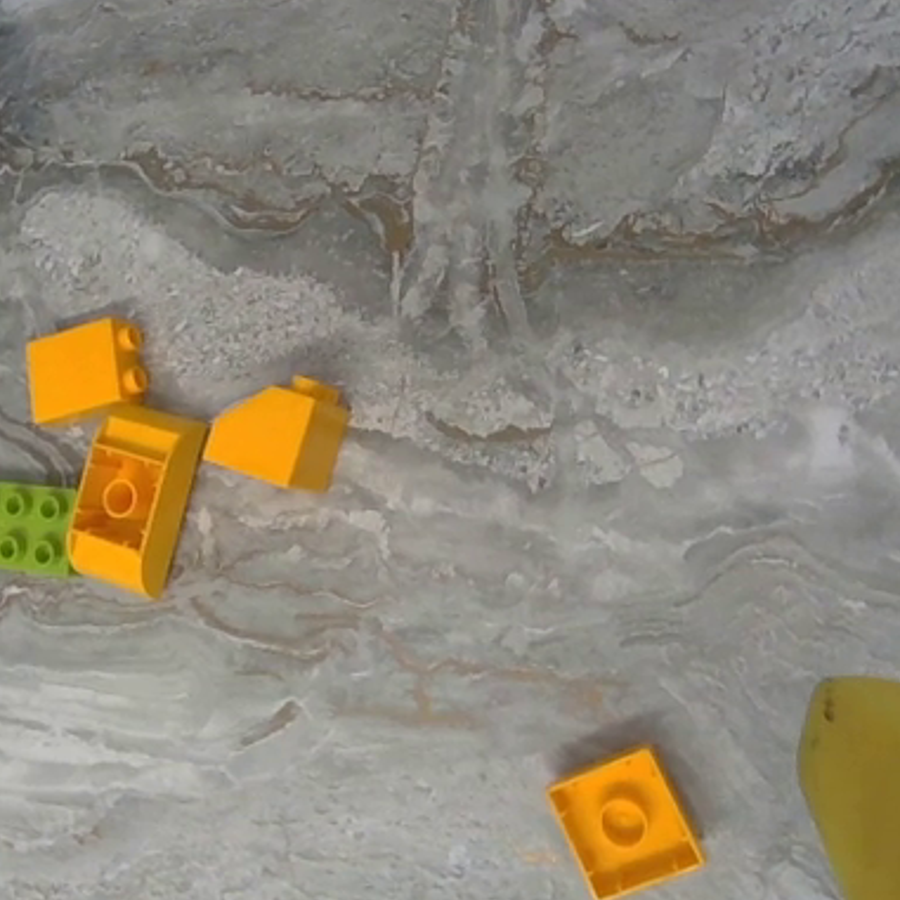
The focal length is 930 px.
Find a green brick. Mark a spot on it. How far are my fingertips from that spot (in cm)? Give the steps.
Where the fingertips would meet: pixel (351, 730), depth ≈ 9.3 cm
Green brick: pixel (8, 527), depth ≈ 34.0 cm
Forward = object depth - fingertip depth = 34.0 - 9.3 = 24.7 cm
Right of the fingertips ≈ -12.4 cm
Down from the fingertips ≈ 1.9 cm
Distance = √(forward² + right² + down²) = √(24.7² + (-12.4)² + 1.9²) = 27.7 cm
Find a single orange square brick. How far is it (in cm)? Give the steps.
Pixel: (624, 823)
Edge pixels: (570, 849), (678, 801)
Size in the image = √((678 - 570)² + (849 - 801)²) = 118 px
True size ≈ 3.2 cm
Depth = focal length · true size / size in the image = 930 · 3.2 / 118 = 25.2 cm
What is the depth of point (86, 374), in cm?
33.2
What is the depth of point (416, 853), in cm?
27.8
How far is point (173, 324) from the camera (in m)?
0.340
